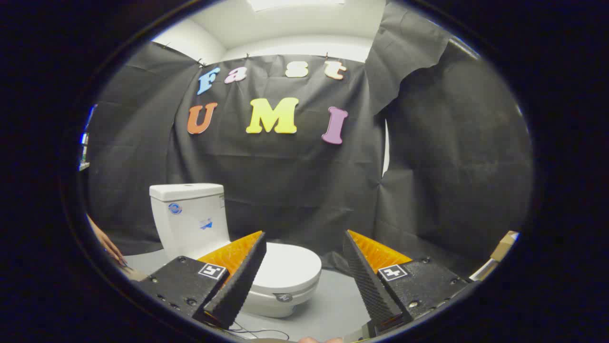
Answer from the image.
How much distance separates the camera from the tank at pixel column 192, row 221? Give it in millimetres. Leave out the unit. 437
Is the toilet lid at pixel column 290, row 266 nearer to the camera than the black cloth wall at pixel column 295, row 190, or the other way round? toilet lid
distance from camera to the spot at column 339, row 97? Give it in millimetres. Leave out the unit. 1060
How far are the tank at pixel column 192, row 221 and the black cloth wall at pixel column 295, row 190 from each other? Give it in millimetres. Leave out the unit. 779
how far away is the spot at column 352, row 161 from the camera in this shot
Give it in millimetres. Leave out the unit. 1069
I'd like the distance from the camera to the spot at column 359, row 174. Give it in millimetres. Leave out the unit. 1052
